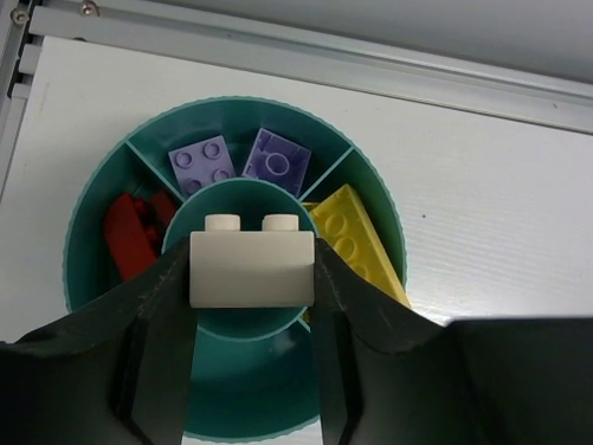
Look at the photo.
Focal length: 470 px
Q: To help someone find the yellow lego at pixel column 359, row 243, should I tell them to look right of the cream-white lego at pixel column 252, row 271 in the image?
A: Yes
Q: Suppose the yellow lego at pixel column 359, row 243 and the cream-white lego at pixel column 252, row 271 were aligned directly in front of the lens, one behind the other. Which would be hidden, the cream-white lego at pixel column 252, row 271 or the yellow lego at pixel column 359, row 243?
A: The yellow lego
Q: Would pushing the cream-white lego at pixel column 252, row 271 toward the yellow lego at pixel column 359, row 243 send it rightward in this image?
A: Yes
